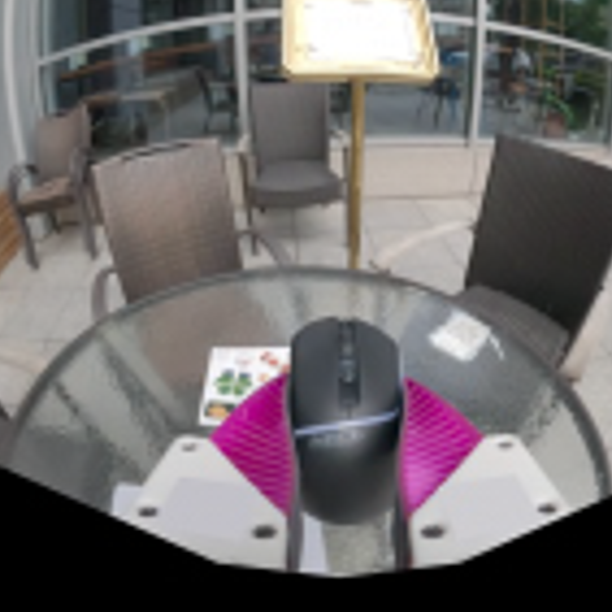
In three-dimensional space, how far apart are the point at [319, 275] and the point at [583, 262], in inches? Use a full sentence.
The estimated distance from the point at [583, 262] to the point at [319, 275] is 32.1in.

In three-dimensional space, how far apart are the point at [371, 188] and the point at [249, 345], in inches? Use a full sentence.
The estimated distance from the point at [249, 345] to the point at [371, 188] is 98.0in.

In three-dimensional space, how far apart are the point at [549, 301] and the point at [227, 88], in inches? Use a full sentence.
The estimated distance from the point at [227, 88] to the point at [549, 301] is 98.0in.

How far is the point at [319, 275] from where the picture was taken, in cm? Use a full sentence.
Relative to the camera, the point at [319, 275] sits at a depth of 77.6cm.

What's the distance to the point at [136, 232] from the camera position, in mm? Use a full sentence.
The point at [136, 232] appears at a camera distance of 1251mm.

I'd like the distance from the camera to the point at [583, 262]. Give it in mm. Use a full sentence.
The point at [583, 262] is at a depth of 915mm.

